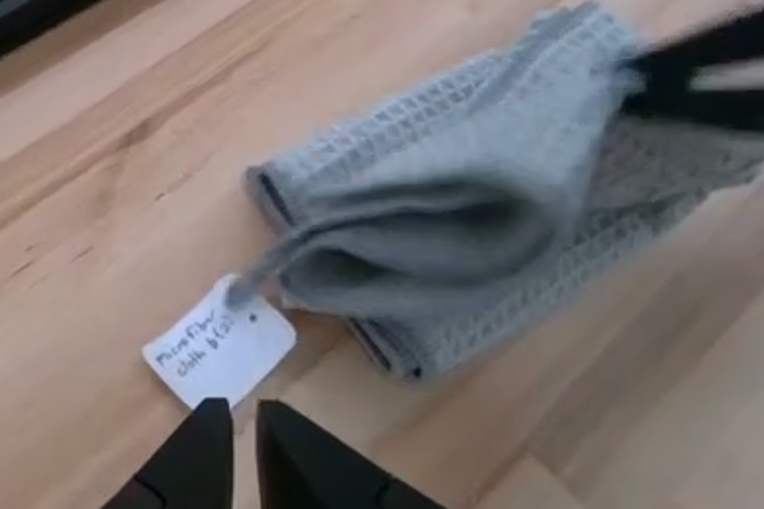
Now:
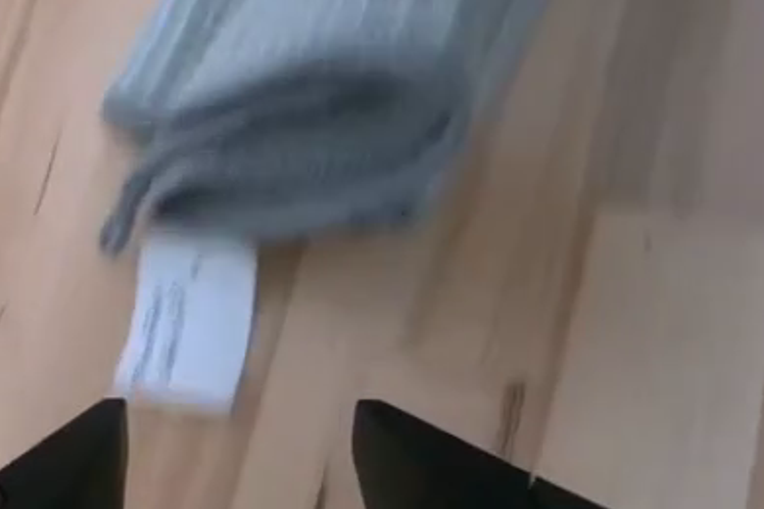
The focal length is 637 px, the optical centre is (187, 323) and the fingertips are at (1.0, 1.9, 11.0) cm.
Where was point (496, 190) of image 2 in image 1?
[474, 401]
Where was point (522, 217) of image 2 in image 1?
[478, 430]
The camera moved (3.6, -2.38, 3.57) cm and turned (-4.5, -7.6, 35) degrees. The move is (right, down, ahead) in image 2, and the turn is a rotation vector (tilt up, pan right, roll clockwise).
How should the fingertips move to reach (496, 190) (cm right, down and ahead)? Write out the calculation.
Match in image 1: (474, 401)
Lens distortion: small
Corrected for the turn = (474, 401) rotated by (4.5, 7.6, -35) degrees = (556, 139)
Shift in x = 556 - 496 = 60 px
Pixels from centre = 556 - 187 = 369 px
Depth = (focal length * move right - pixels from centre * move ahead) / shift = (637 * 3.6 - 369 * 3.57) / 60 = (2293.2 - 1317.33) / 60 = 975.87 / 60 = 16.3 cm
Right of the camera = (x - centre x) * depth / focal length = (496 - 187) * 16.3 / 637 = 7.9 cm
Down from the camera = (y - centre y) * depth / focal length = (190 - 323) * 16.3 / 637 = -3.4 cm
From the fingertips = (right, down, depth) - fingertips = (7.9, -3.4, 16.3) - (1.0, 1.9, 11.0) = (6.9, -5.3, 5.3) cm
Would the fingertips close on that exact spot? no
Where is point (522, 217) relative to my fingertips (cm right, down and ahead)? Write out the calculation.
Match in image 1: (478, 430)
Lens distortion: small
Corrected for the turn = (478, 430) rotated by (4.5, 7.6, -35) degrees = (577, 162)
Shift in x = 577 - 522 = 55 px
Pixels from centre = 577 - 187 = 390 px
Depth = (focal length * move right - pixels from centre * move ahead) / shift = (637 * 3.6 - 390 * 3.57) / 55 = (2293.2 - 1392.3) / 55 = 900.9 / 55 = 16.4 cm
Right of the camera = (x - centre x) * depth / focal length = (522 - 187) * 16.4 / 637 = 8.6 cm
Down from the camera = (y - centre y) * depth / focal length = (217 - 323) * 16.4 / 637 = -2.7 cm
From the fingertips = (right, down, depth) - fingertips = (8.6, -2.7, 16.4) - (1.0, 1.9, 11.0) = (7.6, -4.6, 5.4) cm
Would the fingertips close on that exact spot? no
